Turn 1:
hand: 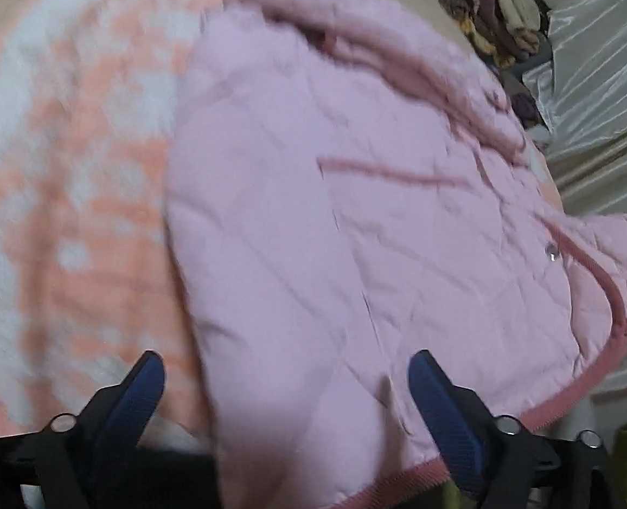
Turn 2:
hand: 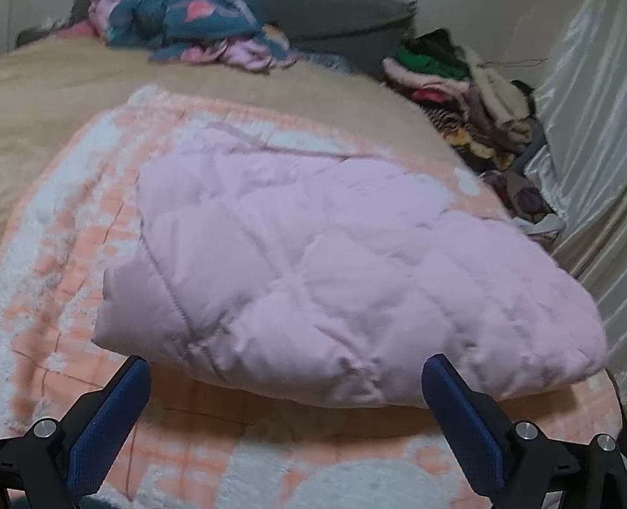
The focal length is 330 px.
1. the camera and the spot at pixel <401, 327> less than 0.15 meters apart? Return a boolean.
False
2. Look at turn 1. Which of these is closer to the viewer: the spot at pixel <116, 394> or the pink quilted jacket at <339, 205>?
The spot at pixel <116, 394>, I think.
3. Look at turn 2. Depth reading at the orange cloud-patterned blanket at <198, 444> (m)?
Approximately 0.200 meters.
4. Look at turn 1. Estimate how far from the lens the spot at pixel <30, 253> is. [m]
About 0.118 meters.
